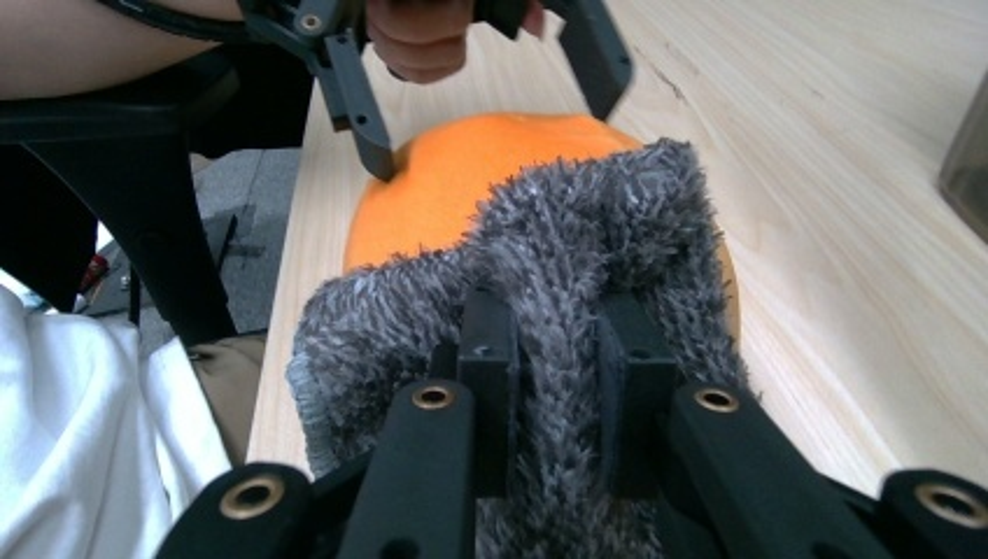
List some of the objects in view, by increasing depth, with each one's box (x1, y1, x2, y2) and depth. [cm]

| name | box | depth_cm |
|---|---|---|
| white cloth | [0, 286, 231, 559] | 24.1 |
| black chair | [0, 54, 238, 345] | 34.9 |

